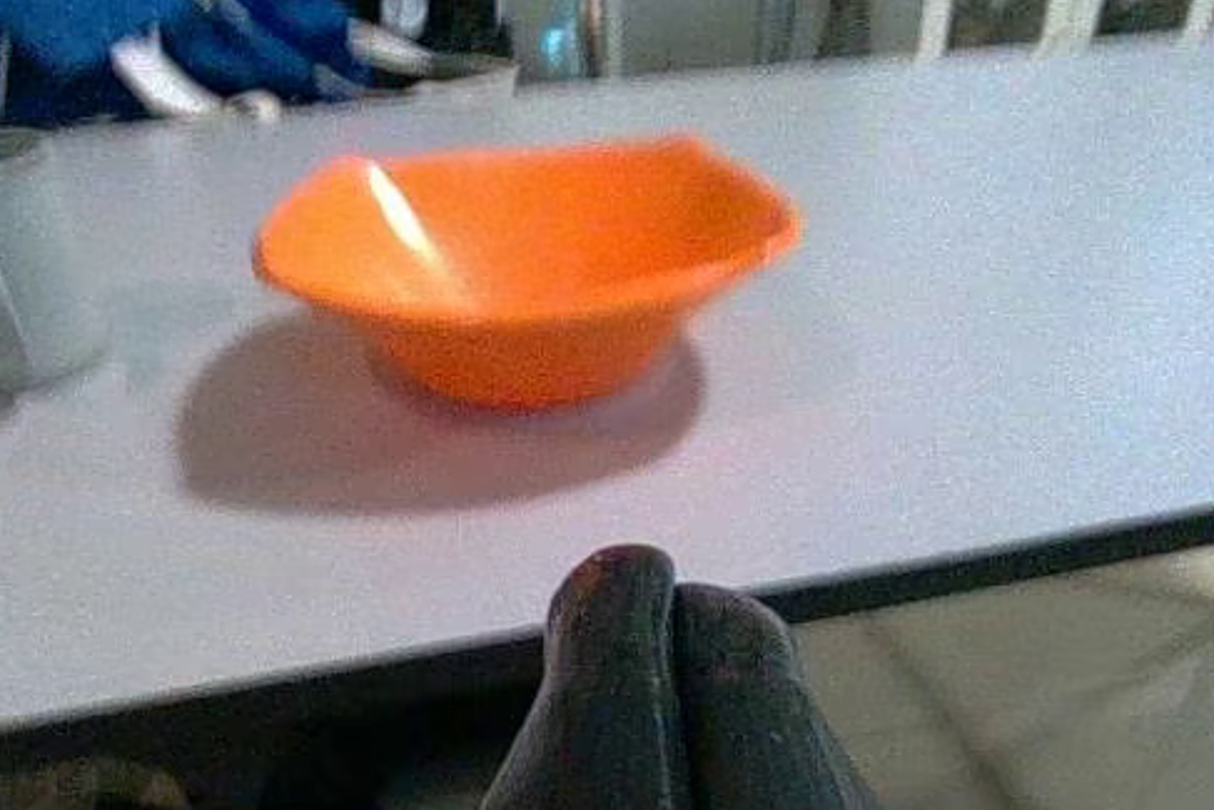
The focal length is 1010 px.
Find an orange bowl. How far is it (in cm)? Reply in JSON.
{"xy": [524, 280], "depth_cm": 40.0}
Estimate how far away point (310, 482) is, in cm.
29.9
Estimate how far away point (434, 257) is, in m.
0.395
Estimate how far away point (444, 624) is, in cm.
24.0
